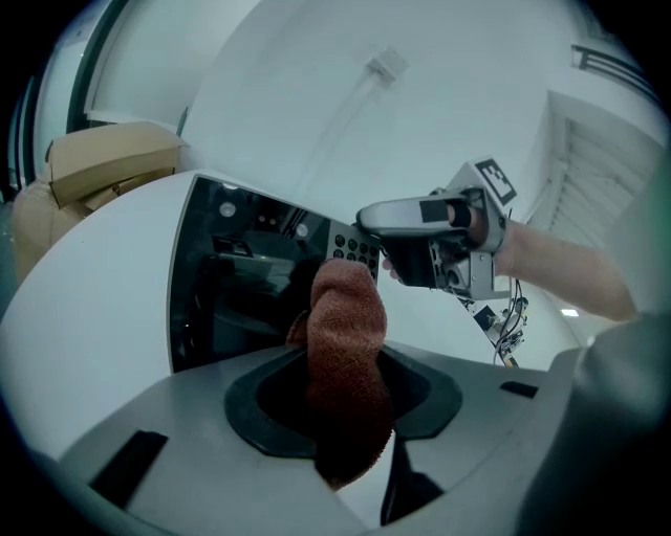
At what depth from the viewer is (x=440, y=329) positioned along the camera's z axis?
1.373ft

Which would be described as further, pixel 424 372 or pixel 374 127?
pixel 374 127

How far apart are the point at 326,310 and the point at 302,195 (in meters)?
0.455

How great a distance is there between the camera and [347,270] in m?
0.083

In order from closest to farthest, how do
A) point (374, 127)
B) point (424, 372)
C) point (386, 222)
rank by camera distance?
1. point (424, 372)
2. point (386, 222)
3. point (374, 127)

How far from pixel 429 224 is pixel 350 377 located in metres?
0.125

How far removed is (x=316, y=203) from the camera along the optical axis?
0.476 m

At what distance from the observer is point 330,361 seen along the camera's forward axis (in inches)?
2.68

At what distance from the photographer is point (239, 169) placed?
34.3 centimetres

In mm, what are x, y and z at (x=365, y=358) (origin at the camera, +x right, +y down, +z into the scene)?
(13, 45, 69)

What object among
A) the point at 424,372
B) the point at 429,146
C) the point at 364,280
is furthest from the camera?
the point at 429,146

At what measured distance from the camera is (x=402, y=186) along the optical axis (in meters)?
0.499

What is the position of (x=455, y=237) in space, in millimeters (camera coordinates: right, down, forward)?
(118, -29, 136)

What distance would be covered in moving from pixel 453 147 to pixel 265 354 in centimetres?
77.1

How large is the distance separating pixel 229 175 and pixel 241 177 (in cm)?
3.5

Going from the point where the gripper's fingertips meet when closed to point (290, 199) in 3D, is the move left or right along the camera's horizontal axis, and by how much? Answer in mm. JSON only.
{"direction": "left", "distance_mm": 152}

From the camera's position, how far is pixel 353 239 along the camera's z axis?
0.131 metres

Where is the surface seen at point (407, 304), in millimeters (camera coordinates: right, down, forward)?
(187, 104, 404)

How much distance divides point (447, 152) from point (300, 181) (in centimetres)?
54.5

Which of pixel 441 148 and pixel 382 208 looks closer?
pixel 382 208

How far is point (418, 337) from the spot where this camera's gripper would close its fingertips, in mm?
352

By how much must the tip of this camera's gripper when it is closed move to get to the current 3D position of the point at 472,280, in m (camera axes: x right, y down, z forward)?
(0.122, -0.040, 0.017)

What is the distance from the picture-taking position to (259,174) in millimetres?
374

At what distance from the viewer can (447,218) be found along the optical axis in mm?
118

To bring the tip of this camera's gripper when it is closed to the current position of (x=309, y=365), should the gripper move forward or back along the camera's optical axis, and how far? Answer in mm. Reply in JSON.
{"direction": "back", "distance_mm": 38}

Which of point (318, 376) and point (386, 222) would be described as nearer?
point (318, 376)

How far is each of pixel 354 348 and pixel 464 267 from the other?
13.7 centimetres
